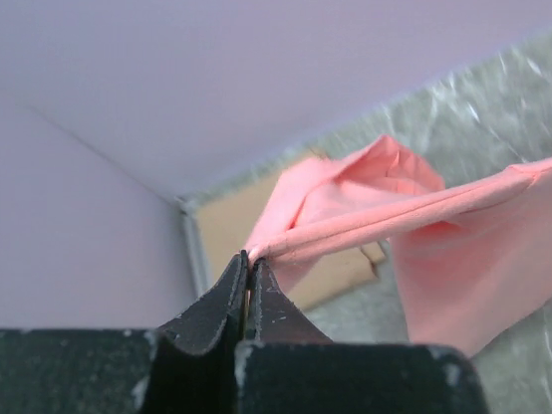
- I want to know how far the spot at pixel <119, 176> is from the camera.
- 57.2 centimeters
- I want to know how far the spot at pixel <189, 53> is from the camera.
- 44.2 centimeters
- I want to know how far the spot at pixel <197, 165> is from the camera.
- 62.9 centimeters
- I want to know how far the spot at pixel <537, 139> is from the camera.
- 50.7 centimeters
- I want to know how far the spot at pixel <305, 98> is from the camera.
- 55.5 centimeters
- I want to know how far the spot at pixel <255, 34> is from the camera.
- 44.3 centimeters
